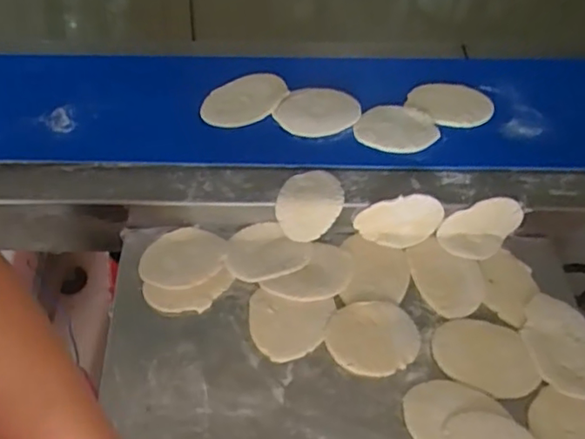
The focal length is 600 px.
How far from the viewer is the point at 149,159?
672 mm

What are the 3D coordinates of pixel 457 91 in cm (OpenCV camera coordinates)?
(20.1, -15.7, 74.8)

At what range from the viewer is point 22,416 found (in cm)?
29.1

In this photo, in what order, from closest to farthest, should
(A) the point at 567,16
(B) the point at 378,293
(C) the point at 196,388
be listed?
(C) the point at 196,388 → (B) the point at 378,293 → (A) the point at 567,16

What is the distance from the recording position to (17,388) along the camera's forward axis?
29.2 cm

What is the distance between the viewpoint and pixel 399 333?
0.63 meters

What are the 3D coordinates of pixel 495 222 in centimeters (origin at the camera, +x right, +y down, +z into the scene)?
(21.7, 0.2, 67.2)

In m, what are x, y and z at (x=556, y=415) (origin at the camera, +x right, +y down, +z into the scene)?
(0.243, 0.180, 0.599)

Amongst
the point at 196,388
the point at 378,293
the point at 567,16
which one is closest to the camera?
the point at 196,388

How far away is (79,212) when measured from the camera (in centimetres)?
65.3

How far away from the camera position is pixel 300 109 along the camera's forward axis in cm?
72.0

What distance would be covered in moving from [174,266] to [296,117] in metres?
0.23

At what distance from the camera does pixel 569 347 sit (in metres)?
0.63

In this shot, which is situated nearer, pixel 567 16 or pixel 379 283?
pixel 379 283

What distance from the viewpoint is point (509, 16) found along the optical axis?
192.2 cm

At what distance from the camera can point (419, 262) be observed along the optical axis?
67.7 centimetres

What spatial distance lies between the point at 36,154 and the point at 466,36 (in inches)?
62.10

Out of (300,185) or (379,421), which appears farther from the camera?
(300,185)

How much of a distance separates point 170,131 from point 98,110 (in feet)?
0.32

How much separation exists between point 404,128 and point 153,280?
13.25 inches

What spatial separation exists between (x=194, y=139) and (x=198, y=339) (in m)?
0.23

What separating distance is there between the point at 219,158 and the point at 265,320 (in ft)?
0.62

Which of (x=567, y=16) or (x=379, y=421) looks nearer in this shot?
(x=379, y=421)
